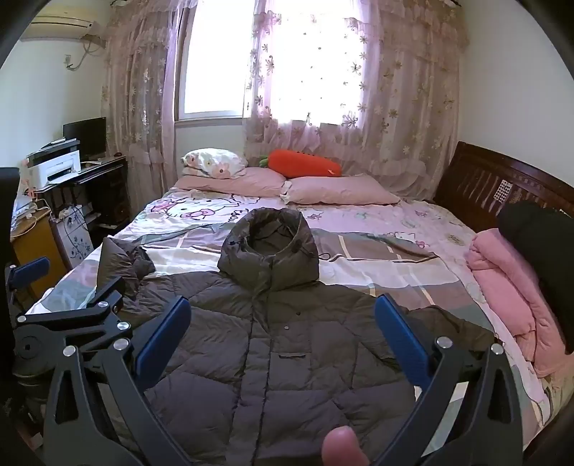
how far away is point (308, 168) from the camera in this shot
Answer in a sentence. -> From the lens, point (308, 168) is about 141 centimetres away.
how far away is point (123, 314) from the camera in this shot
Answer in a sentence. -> From the lens, point (123, 314) is about 38 centimetres away.
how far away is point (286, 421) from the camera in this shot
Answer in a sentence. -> From the lens, point (286, 421) is about 27 centimetres away.
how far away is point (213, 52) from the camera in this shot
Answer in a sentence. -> From the lens, point (213, 52) is about 124 centimetres away.
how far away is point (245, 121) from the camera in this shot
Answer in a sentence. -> From the lens, point (245, 121) is about 141 centimetres away.
